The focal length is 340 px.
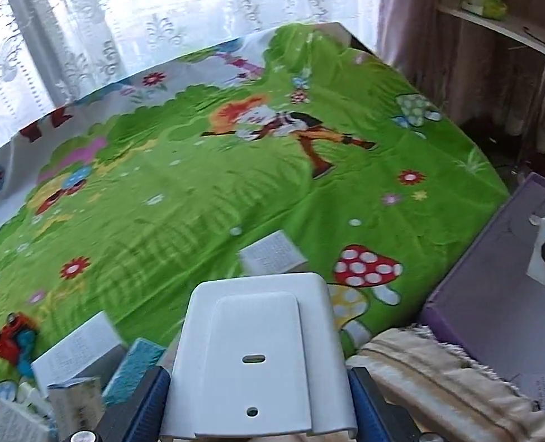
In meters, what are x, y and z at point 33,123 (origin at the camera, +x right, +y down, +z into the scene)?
(-0.436, -0.204, 0.515)

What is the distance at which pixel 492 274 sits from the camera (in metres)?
0.297

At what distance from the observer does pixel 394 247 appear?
0.316 m

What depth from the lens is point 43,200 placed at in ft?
1.494

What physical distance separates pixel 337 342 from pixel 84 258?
33.6 centimetres

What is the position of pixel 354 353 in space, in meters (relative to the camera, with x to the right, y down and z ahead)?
(0.065, 0.101, 0.248)

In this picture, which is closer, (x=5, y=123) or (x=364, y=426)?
(x=364, y=426)

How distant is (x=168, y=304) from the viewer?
294 mm

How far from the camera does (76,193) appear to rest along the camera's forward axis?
447 mm

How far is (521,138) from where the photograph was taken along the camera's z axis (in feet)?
4.311

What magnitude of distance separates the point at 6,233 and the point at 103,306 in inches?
10.86

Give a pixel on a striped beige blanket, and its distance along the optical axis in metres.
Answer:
[476, 412], 0.143 metres

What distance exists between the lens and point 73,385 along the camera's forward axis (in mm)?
170

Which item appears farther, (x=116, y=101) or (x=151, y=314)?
(x=116, y=101)

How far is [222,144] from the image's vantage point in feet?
1.546

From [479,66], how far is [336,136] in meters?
1.342

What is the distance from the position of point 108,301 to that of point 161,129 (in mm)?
330

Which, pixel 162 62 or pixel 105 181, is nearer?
pixel 105 181
